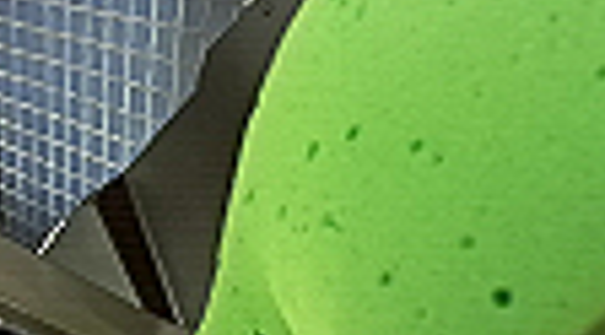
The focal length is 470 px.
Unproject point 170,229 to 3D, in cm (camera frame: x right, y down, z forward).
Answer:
(-13.4, 6.3, 47.5)

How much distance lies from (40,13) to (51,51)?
0.069 metres

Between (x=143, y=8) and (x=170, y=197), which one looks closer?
(x=170, y=197)

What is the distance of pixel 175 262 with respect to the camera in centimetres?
47.2

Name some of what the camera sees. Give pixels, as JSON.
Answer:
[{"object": "bright green sponge", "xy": [494, 170]}]

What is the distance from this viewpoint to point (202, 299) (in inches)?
17.62

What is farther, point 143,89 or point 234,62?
point 143,89

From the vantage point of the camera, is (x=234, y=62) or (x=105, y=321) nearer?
(x=105, y=321)

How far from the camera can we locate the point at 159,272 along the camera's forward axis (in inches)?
19.24

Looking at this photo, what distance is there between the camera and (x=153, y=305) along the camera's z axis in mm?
469

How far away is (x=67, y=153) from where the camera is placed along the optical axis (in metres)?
0.920

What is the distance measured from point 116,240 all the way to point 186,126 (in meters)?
0.143

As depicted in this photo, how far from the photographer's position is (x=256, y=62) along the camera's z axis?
36.1cm

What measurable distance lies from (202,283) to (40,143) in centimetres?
68.8

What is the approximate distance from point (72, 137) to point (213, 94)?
2.052ft

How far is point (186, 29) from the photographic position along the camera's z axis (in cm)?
72.9

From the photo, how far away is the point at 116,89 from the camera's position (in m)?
0.823

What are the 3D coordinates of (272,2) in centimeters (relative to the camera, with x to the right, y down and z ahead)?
(-2.1, -11.7, 34.4)
